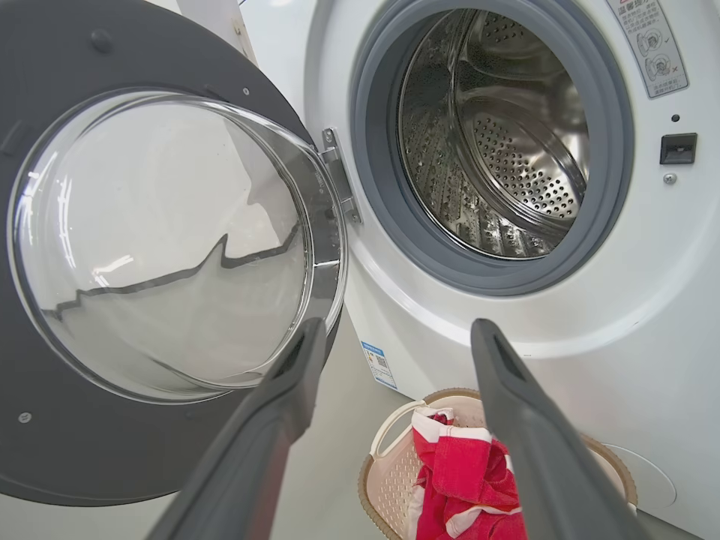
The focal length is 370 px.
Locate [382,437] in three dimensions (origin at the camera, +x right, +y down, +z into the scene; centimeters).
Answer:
(3.2, 23.9, 50.5)

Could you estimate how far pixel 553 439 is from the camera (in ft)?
0.209

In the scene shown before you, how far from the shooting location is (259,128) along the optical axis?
17.79 inches

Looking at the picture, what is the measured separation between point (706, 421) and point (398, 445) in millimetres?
368

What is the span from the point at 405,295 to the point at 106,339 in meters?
0.398

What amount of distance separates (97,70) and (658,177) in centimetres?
46.0

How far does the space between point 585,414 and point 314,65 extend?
1.836ft

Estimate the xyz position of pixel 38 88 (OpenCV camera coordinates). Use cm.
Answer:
(-23.4, -13.2, 28.6)

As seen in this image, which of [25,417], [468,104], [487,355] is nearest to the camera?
[487,355]

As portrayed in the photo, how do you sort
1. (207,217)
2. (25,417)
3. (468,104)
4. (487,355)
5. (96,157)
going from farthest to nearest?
(468,104) > (207,217) > (96,157) > (25,417) > (487,355)

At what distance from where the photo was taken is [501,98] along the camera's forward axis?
72.8 centimetres

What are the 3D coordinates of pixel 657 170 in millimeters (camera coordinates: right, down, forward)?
(236, -80, 277)

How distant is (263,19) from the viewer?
512 mm

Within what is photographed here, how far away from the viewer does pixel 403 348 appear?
2.142 ft

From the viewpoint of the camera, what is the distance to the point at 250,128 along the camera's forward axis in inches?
17.31

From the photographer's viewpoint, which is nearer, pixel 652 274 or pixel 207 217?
pixel 652 274

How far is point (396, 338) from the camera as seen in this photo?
0.653 m

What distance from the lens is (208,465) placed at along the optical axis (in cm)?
6.4

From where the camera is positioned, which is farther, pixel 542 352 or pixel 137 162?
pixel 542 352

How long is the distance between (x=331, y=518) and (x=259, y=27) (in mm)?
744

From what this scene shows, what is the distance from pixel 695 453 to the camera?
329 mm

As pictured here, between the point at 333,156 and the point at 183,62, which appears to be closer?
the point at 183,62

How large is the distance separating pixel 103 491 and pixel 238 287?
0.738ft
